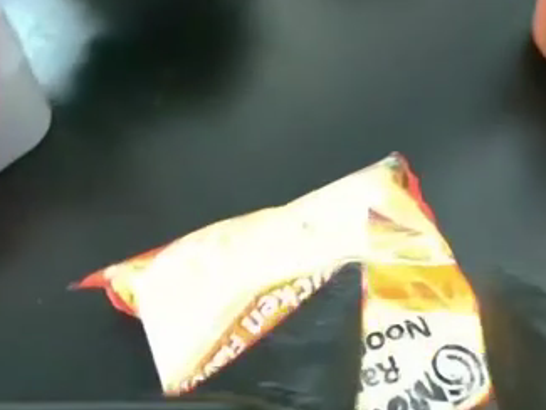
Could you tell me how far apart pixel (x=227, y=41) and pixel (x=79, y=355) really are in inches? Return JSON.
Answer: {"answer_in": 6.7}
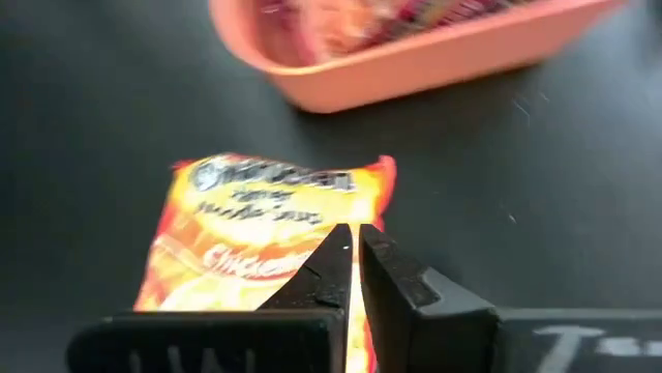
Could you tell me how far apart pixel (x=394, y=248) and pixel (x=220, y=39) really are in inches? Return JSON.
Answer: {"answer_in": 8.5}
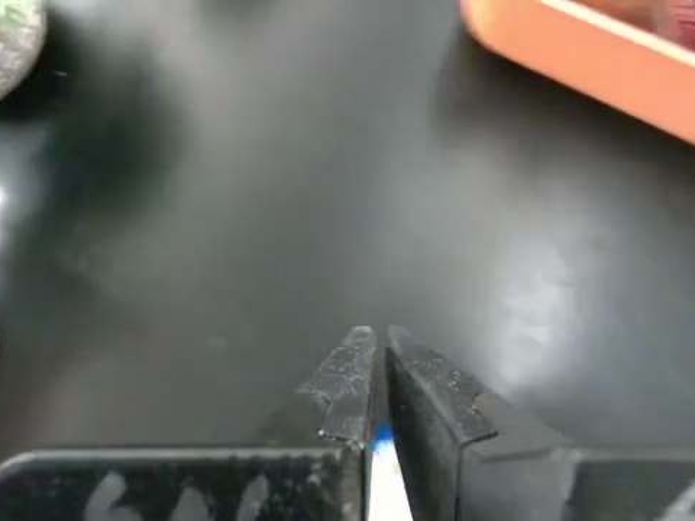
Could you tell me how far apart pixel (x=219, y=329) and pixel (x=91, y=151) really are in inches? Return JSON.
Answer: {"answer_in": 4.3}
